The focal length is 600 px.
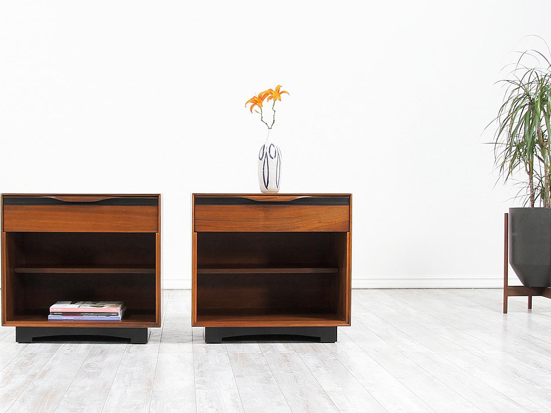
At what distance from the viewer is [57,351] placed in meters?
2.55

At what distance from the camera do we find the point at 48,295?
2973 mm

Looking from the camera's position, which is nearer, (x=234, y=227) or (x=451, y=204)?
(x=234, y=227)

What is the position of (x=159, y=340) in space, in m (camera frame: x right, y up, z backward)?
(-0.53, -0.62, -2.79)

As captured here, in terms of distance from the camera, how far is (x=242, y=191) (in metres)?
4.52

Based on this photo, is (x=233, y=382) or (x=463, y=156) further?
(x=463, y=156)

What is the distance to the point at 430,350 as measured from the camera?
2.59 metres

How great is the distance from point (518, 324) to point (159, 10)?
3.15 meters

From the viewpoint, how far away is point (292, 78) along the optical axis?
442 centimetres

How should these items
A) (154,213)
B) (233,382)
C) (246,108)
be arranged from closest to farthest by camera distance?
(233,382), (154,213), (246,108)

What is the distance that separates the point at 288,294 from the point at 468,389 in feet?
3.81

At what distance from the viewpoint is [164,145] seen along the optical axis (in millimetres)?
4331

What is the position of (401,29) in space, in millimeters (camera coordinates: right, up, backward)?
(944, 1326, -4510)

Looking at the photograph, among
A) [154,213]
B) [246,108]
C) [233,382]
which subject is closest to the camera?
[233,382]

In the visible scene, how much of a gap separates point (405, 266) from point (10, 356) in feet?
9.57

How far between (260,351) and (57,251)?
1.16 meters

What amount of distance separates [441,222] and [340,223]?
2.06 m

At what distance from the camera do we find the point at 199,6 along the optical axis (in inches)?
172

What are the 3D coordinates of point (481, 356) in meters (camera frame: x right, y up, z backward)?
(0.85, -0.62, -2.48)

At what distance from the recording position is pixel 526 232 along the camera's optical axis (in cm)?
346

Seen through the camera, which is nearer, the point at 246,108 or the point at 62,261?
the point at 62,261

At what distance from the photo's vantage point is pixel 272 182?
278cm

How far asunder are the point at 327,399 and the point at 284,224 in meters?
0.94
